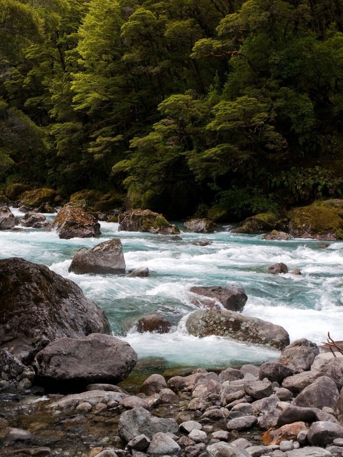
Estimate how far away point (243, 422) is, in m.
4.516
